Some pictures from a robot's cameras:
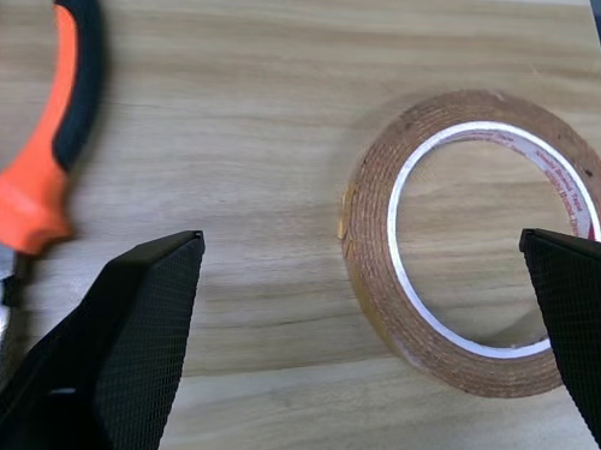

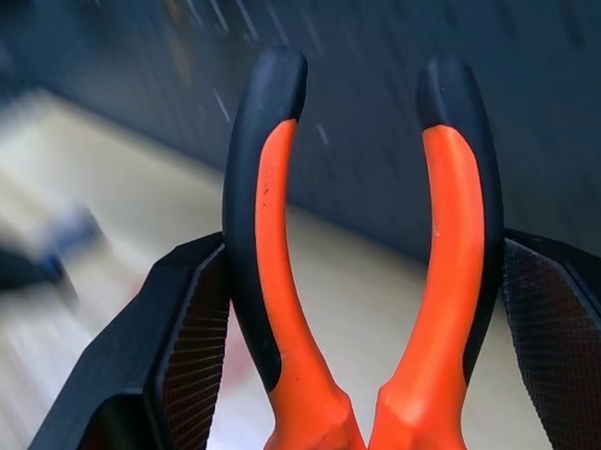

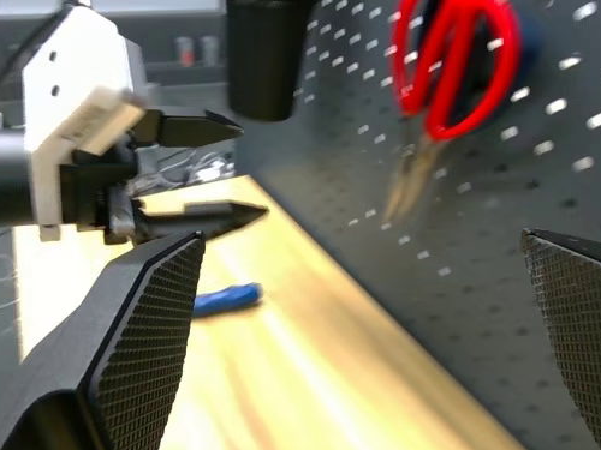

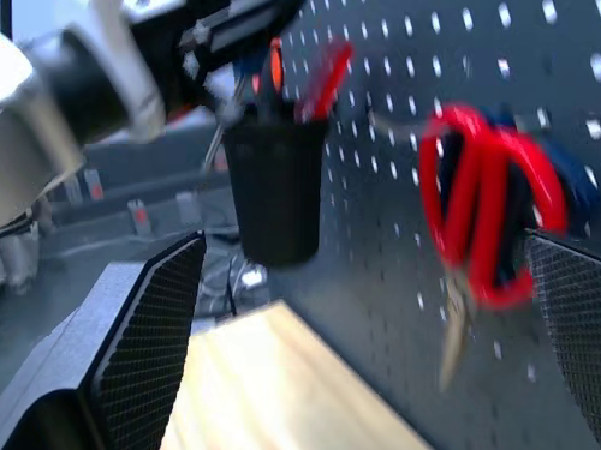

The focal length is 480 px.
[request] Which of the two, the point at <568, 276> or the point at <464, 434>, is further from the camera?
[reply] Comparing how far the point at <568, 276> and the point at <464, 434> are from the camera, the farther is the point at <464, 434>.
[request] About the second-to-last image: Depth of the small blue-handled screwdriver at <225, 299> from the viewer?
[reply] The distance from the camera to the small blue-handled screwdriver at <225, 299> comes out to 44.2 cm.
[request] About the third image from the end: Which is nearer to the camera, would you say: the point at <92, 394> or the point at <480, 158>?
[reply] Comparing the point at <92, 394> and the point at <480, 158>, the smaller distance from the camera belongs to the point at <92, 394>.
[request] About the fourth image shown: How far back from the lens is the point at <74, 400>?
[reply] Measured from the camera, the point at <74, 400> is 6.1 cm away.
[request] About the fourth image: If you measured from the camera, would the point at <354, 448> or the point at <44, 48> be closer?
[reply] Between the point at <354, 448> and the point at <44, 48>, the one more in the foreground is the point at <44, 48>.
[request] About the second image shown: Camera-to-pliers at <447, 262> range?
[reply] From where the picture was taken, the pliers at <447, 262> are about 8.4 cm away.
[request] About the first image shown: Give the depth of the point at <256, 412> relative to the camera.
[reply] The depth of the point at <256, 412> is 15.1 cm.
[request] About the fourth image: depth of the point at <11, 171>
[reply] The point at <11, 171> has a depth from the camera of 19.8 cm.
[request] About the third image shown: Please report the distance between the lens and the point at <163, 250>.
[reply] The z-distance from the camera to the point at <163, 250> is 8.7 cm.
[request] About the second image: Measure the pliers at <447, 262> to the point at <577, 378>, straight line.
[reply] Going straight from the pliers at <447, 262> to the point at <577, 378> covers 2.6 cm.
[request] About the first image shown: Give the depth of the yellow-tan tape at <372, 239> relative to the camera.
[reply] The depth of the yellow-tan tape at <372, 239> is 15.8 cm.
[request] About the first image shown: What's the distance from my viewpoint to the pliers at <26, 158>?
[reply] The z-distance from the camera to the pliers at <26, 158> is 14.1 cm.
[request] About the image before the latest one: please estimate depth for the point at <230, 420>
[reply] Looking through the camera, the point at <230, 420> is about 34.8 cm away.
